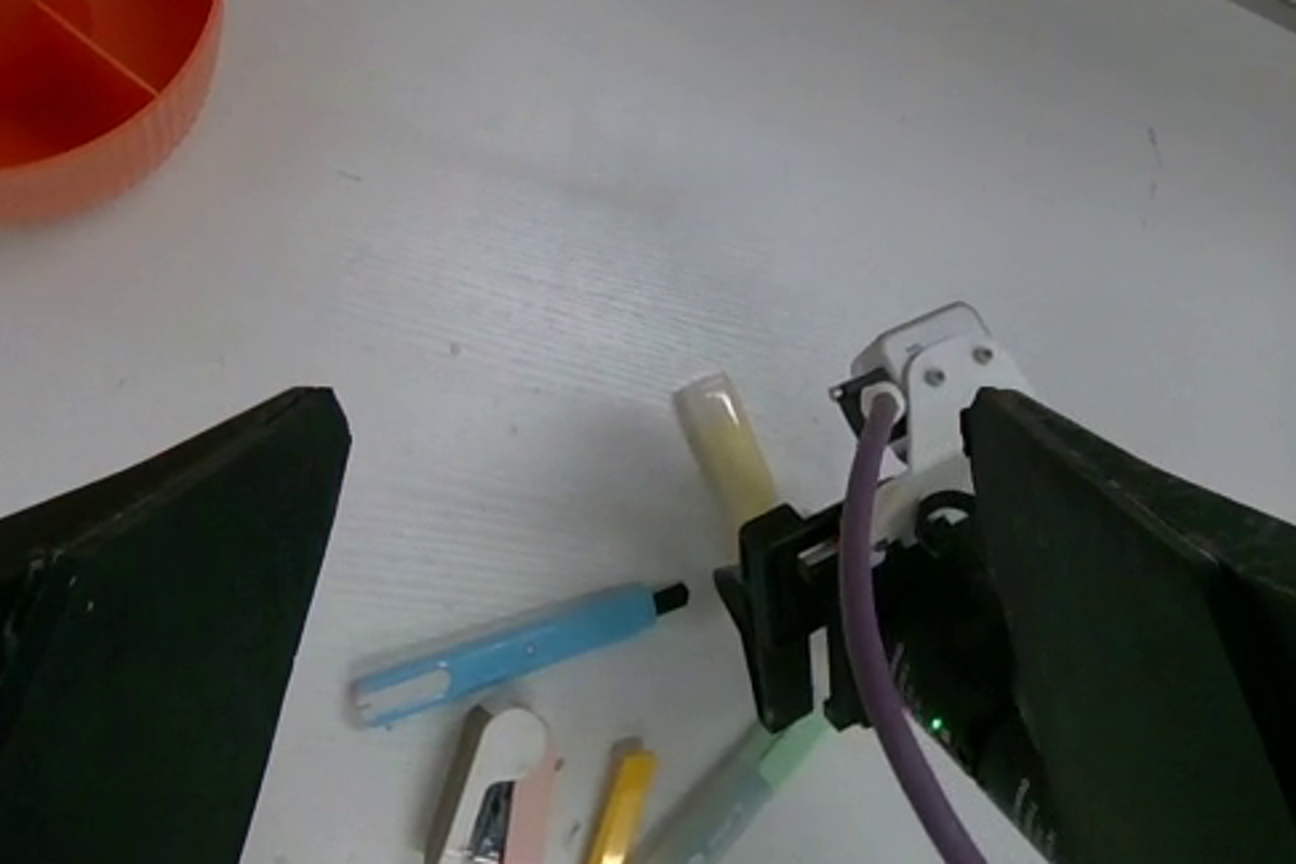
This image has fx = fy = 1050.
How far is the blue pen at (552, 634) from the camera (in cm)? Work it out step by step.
Real size ≈ 14.0 cm
Endpoints: (356, 705), (685, 587)
Size in pixels = √((685 − 356)² + (705 − 587)²) = 350 px
Distance = focal length × real size ÷ size in pixels = 1050 × 14.0 ÷ 350 = 42.0 cm
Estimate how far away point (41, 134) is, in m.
0.360
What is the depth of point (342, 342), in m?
0.412
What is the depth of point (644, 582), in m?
0.450
